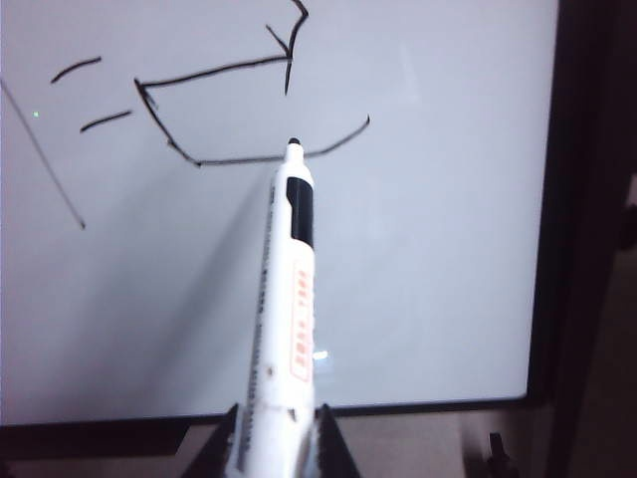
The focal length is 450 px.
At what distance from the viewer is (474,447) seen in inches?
41.17

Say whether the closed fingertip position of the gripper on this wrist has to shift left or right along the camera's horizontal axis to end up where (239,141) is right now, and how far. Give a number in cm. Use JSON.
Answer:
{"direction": "left", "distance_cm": 3.7}

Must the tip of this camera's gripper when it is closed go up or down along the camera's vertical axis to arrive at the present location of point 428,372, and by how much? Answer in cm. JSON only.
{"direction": "down", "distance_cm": 7.3}

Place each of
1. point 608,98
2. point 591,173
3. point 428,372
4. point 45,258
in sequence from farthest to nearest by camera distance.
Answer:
1. point 428,372
2. point 45,258
3. point 591,173
4. point 608,98

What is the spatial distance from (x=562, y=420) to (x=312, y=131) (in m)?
0.32

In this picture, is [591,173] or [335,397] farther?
[335,397]

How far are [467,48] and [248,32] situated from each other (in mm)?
99

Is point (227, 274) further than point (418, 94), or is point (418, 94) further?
point (227, 274)

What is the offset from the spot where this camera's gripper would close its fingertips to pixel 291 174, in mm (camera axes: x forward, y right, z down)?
(53, -2, -58)

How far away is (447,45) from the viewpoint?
20.5 centimetres

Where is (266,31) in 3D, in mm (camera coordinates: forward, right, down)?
(206, -26, -94)

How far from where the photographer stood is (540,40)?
7.92 inches

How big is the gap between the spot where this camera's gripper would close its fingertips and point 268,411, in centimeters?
0.4

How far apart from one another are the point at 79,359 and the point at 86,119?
24.1cm

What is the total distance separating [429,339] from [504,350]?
0.06 meters

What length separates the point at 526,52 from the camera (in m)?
0.20

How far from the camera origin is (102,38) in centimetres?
21.3

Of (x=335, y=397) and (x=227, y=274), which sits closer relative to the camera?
(x=227, y=274)

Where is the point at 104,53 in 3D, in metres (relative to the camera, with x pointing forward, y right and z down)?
(0.217, -0.105, -0.088)

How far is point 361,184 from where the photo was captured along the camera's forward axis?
0.26 metres

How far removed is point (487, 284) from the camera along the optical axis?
0.30 metres

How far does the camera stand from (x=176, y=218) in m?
0.28

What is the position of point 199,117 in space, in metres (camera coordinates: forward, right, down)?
(0.236, -0.065, -0.063)

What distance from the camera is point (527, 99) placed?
21.9cm

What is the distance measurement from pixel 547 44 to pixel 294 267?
0.16 m

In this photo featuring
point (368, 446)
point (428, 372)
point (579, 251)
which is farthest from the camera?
point (368, 446)

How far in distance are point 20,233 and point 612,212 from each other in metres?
0.35
